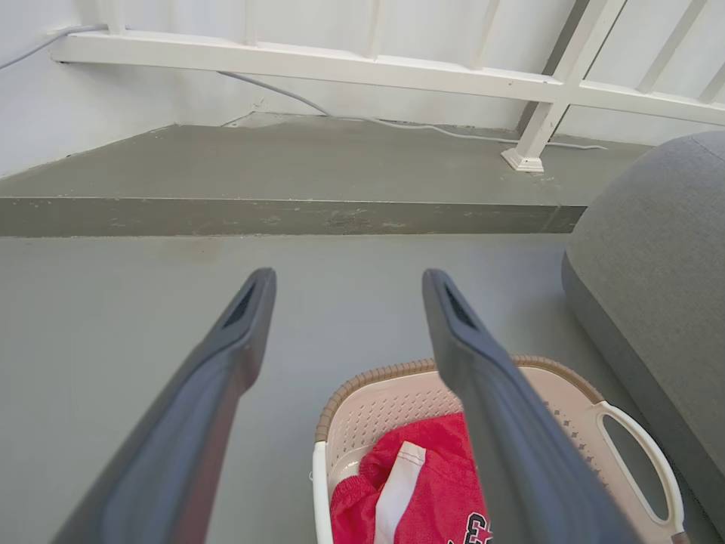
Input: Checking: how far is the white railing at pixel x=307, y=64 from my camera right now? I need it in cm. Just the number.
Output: 56.2
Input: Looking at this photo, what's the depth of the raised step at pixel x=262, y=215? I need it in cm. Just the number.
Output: 59.7
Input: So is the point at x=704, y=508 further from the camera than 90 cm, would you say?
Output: No.
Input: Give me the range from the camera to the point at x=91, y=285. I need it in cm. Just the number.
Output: 49.4
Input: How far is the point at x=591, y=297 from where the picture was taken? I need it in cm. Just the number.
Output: 53.3
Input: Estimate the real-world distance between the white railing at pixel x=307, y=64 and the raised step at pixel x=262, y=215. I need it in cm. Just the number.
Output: 24.8
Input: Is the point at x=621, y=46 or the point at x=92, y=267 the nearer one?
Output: point at x=92, y=267
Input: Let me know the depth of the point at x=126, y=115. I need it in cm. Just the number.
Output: 60.5
